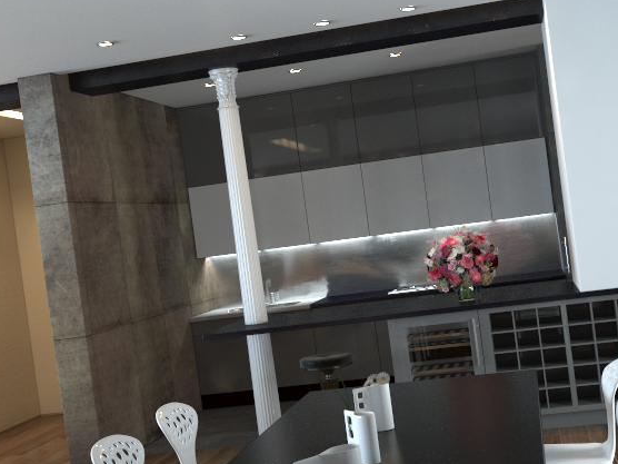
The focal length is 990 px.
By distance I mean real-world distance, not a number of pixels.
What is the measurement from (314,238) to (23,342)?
3363 mm

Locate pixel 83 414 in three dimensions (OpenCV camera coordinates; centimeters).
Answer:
(-168, 136, 741)

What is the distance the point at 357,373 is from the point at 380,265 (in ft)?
4.12

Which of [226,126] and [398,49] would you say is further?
[398,49]

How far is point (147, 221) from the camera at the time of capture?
8.87m

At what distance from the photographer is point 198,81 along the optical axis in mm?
8608

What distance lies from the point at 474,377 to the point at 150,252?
451cm

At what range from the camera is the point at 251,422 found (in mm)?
8616

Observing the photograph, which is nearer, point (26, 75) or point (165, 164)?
point (26, 75)

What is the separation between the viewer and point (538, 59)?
892cm

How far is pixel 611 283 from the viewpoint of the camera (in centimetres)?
658

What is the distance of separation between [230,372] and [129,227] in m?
1.92

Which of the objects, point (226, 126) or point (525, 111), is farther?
point (525, 111)

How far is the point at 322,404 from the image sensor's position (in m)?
4.80

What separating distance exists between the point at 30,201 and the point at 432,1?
18.6ft

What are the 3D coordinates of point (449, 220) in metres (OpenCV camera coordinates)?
(1.36, -0.11, 9.46)

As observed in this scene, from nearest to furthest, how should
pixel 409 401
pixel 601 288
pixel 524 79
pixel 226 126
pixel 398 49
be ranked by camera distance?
1. pixel 409 401
2. pixel 601 288
3. pixel 226 126
4. pixel 398 49
5. pixel 524 79

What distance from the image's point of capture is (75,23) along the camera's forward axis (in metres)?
6.00

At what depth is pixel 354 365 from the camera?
9272mm

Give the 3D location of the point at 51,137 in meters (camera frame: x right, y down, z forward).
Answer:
(-1.91, -0.70, 7.40)

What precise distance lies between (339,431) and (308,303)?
5399 mm

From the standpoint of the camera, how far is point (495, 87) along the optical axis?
9337 mm

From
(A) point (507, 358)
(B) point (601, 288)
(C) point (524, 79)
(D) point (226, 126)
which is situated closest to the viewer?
(B) point (601, 288)
